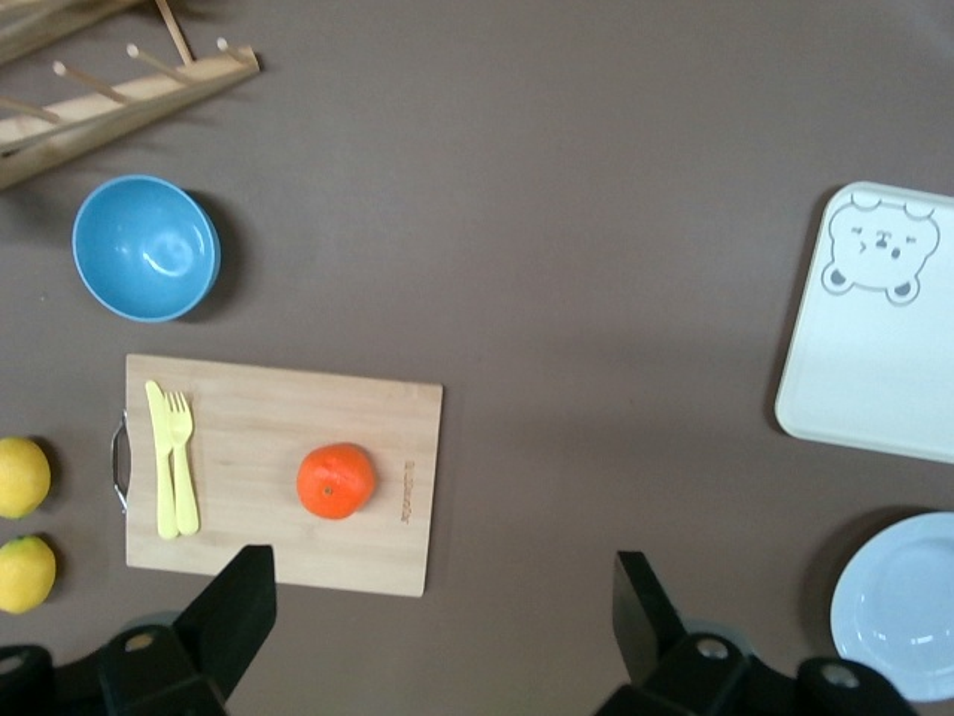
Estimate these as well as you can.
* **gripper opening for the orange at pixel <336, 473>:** 3in
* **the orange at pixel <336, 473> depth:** 22in
